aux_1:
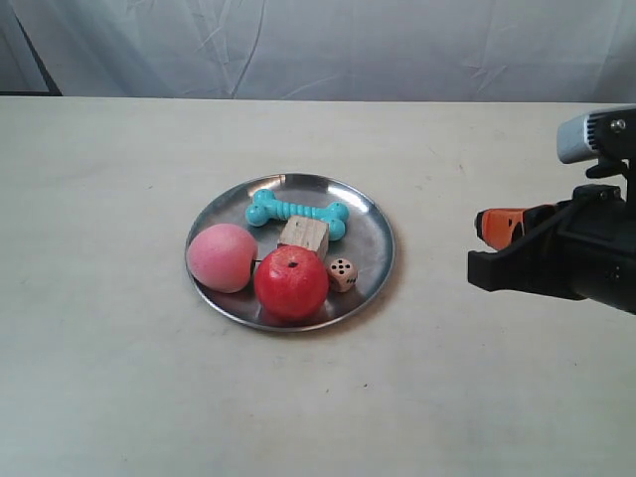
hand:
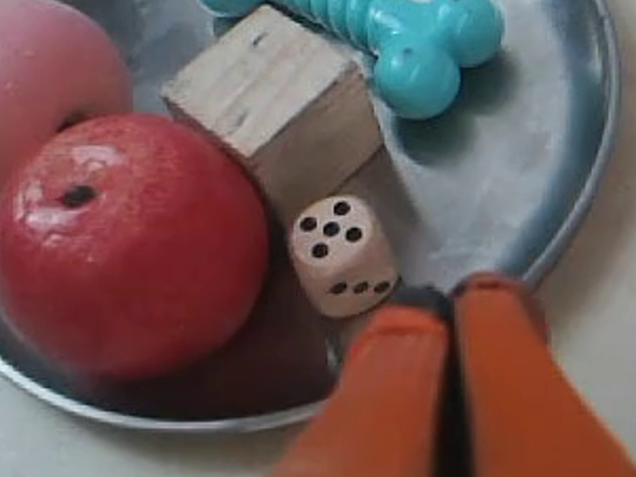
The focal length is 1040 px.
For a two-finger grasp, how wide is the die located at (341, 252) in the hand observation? 2.9 cm
